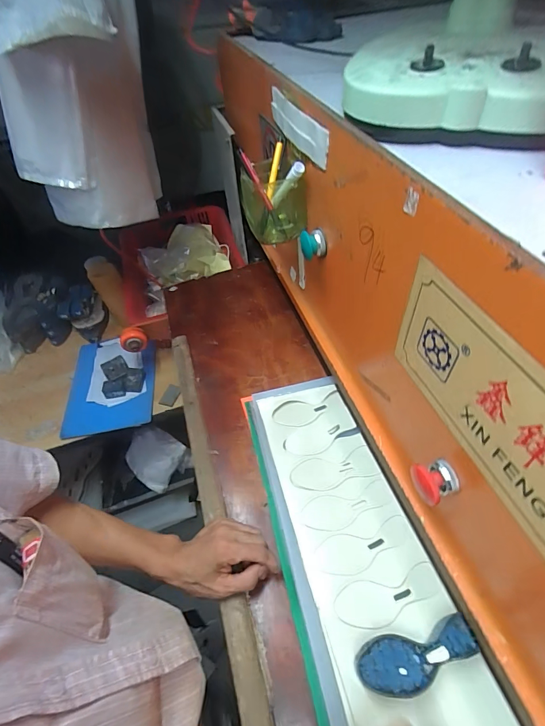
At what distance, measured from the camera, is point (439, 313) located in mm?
285

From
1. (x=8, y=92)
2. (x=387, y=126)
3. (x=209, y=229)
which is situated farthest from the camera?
(x=209, y=229)

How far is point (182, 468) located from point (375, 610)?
0.977 metres

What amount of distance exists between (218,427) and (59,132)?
53.5 cm

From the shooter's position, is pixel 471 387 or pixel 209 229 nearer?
pixel 471 387

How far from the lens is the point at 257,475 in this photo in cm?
58.7

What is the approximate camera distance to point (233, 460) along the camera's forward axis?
1.980 ft

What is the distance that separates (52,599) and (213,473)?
31.7cm

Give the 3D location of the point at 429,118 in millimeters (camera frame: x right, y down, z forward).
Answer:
(132, -206, 306)

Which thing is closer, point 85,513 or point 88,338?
point 85,513

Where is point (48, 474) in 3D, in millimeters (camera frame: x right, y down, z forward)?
(-242, 121, 392)

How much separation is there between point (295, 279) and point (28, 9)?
1.538 feet

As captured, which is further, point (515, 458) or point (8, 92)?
point (8, 92)

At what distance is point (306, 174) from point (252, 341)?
1.242 feet

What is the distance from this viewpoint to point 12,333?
1.048 metres

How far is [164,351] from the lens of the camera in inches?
41.98

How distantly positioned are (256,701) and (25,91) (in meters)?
0.854

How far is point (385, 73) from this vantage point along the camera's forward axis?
1.042ft

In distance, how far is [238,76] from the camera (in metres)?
0.663

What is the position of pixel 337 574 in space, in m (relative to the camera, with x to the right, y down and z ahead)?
(0.081, 0.262, 0.448)

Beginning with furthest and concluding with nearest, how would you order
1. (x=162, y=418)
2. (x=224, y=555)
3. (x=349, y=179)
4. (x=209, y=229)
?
(x=209, y=229), (x=162, y=418), (x=224, y=555), (x=349, y=179)

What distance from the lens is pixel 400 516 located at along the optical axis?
0.485 meters

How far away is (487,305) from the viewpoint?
0.239 meters
